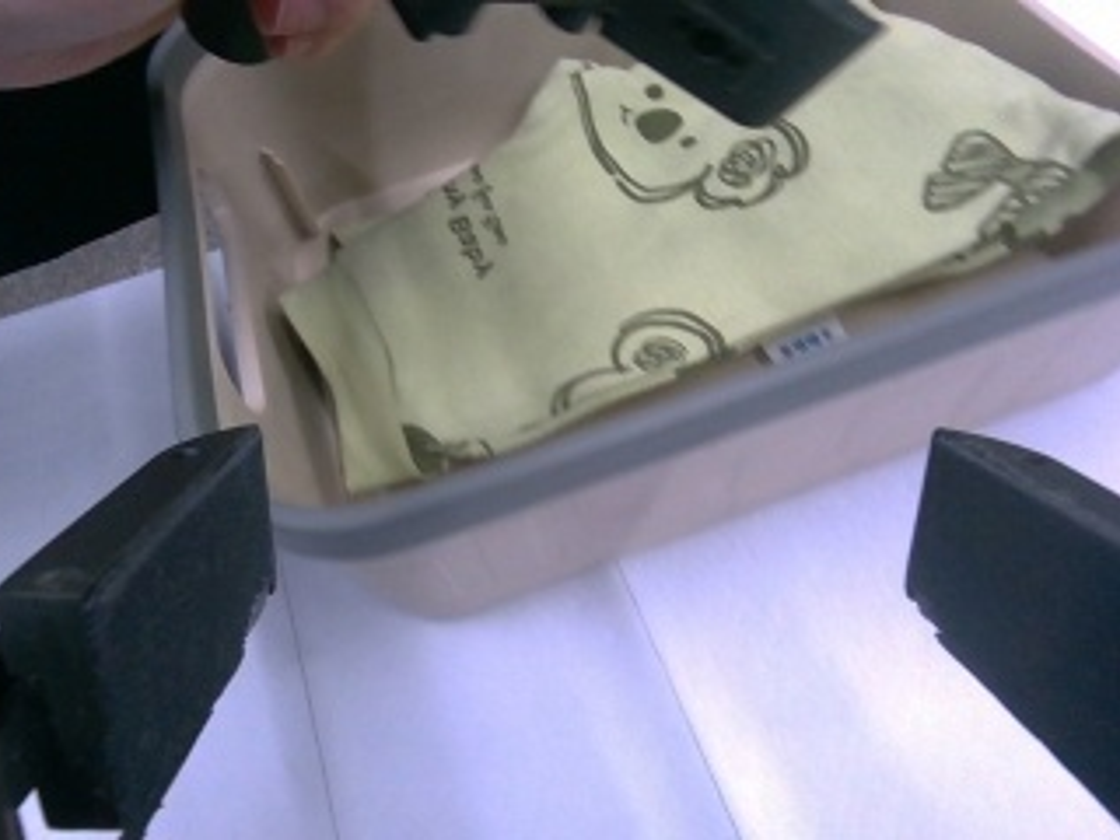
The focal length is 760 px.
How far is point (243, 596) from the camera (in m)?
0.084
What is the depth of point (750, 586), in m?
0.206
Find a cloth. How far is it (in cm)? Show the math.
Location: (652, 232)
Edges: (308, 346), (1012, 71)
Span in pixels = √((1012 − 308)² + (346 − 71)²) = 756 px
Real span ≈ 22.9 cm
Distance from the camera = focal length × real span ÷ span in pixels = 760 × 22.9 ÷ 756 = 23.0 cm
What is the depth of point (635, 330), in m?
0.217
